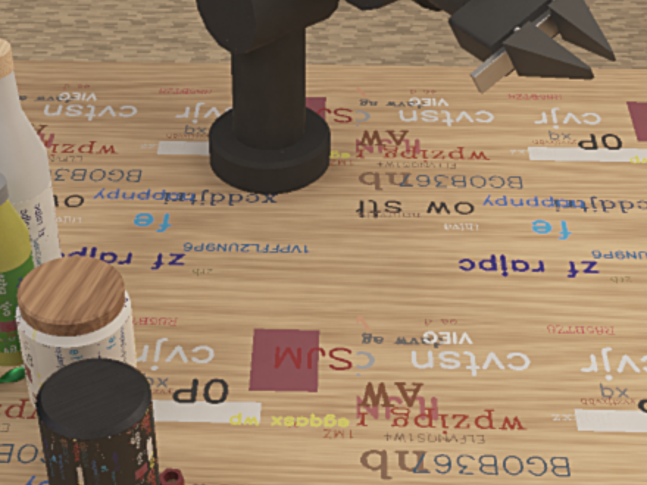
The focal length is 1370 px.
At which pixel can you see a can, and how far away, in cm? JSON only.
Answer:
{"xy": [100, 450], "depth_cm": 84.8}

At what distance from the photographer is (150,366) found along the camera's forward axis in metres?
1.047

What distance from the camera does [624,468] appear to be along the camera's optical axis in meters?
0.971

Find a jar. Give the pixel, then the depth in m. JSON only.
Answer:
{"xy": [72, 316], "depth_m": 0.936}

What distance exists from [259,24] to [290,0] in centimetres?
3.5

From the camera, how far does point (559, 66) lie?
0.910 metres

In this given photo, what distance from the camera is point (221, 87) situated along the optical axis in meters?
1.369

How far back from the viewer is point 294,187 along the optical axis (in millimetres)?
1222

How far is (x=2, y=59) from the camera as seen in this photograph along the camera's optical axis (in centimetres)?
96.2

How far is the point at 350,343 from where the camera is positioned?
1.071m

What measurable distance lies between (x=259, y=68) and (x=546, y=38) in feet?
1.058

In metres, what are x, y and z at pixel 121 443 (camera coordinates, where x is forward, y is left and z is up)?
(0.851, 0.127, -0.126)

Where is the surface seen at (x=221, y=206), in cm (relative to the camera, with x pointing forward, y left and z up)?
(121.1, 9.1, 3.2)

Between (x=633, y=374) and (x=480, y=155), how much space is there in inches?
12.12

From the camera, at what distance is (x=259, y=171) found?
47.45 inches
